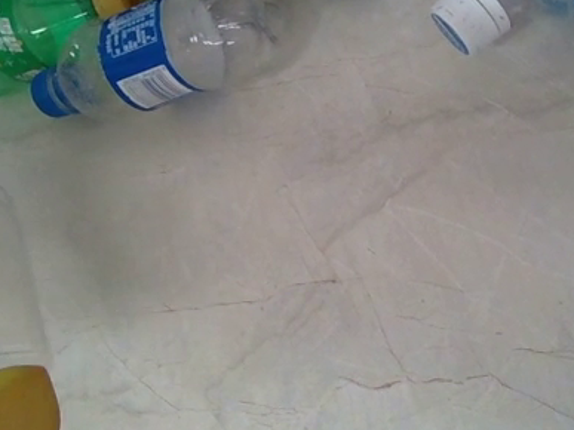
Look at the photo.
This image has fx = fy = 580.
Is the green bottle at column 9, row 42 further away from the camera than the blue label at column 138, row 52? yes
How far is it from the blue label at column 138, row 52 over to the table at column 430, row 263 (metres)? 0.180 meters
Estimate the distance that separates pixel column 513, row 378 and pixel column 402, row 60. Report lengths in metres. 0.160 meters
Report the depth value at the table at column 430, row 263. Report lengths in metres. 0.264 meters
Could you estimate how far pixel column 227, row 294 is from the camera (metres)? 0.310 meters
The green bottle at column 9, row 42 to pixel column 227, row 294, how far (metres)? 0.202 meters
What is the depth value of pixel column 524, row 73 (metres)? 0.261 meters
